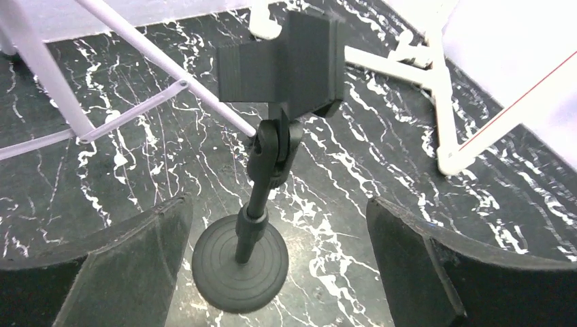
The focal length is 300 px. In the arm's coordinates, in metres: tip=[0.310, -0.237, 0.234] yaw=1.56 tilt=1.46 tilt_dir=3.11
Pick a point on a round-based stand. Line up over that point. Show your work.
Round-based stand: pixel (239, 287)
Going straight down, the gripper lands at: (278, 201)
Error right in the image ≈ -0.005 m
Error up in the image ≈ -0.003 m
Image right, in the arm's axes = (cos(yaw), sin(yaw)) = (cos(1.56), sin(1.56)) = (0.011, 1.000)
Image up, in the arm's axes = (-sin(yaw), cos(yaw)) = (-1.000, 0.011)
Move = error right × image right + error up × image up = -0.005 × (0.011, 1.000) + (-0.003) × (-1.000, 0.011) = (0.003, -0.005) m
Target = tip + move = (0.310, -0.237) + (0.003, -0.005) = (0.313, -0.242) m
Length of the move = √(0.003² + (-0.005)²) = 0.006 m
Already lined up (within 0.02 m)? 0.006 < 0.02, so yes
